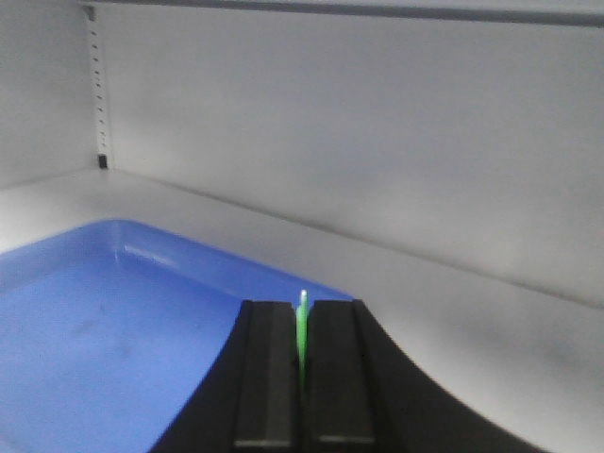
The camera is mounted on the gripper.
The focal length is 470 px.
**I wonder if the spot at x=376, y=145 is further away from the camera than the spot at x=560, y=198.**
Yes

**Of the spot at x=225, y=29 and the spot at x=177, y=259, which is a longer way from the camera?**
The spot at x=225, y=29

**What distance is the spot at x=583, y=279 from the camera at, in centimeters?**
47.7 centimeters

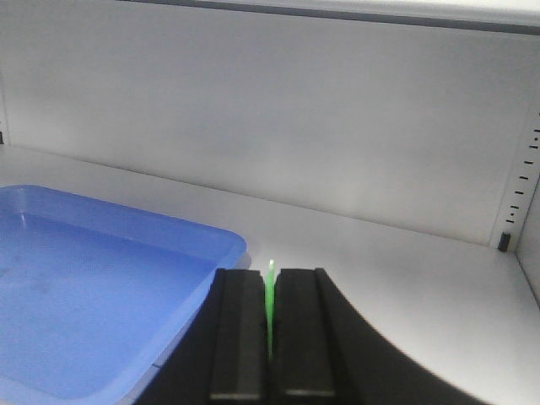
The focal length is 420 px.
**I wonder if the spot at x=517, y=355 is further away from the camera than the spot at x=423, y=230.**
No

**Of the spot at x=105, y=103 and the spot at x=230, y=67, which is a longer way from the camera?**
The spot at x=105, y=103

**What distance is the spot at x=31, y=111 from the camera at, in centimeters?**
74.0 centimeters

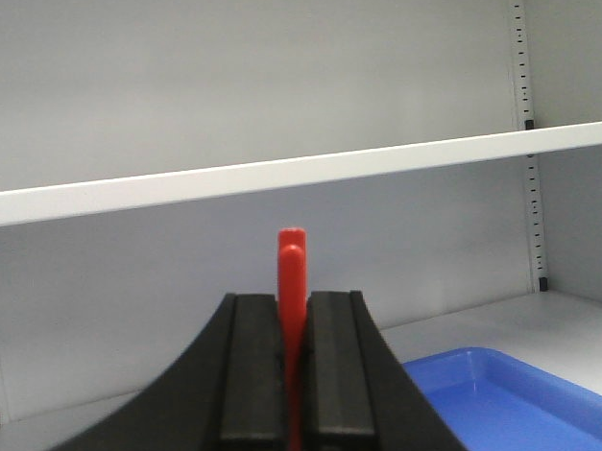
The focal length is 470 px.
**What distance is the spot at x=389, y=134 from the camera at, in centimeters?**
73.5 centimeters

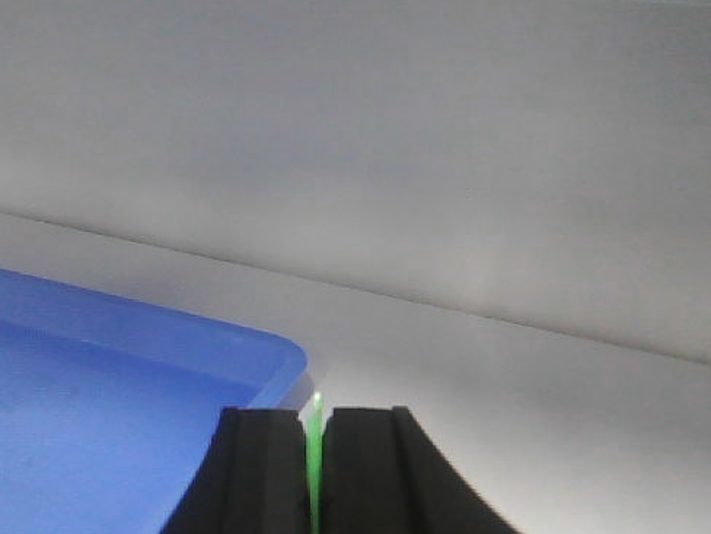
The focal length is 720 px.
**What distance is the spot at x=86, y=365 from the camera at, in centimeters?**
46.2 centimeters

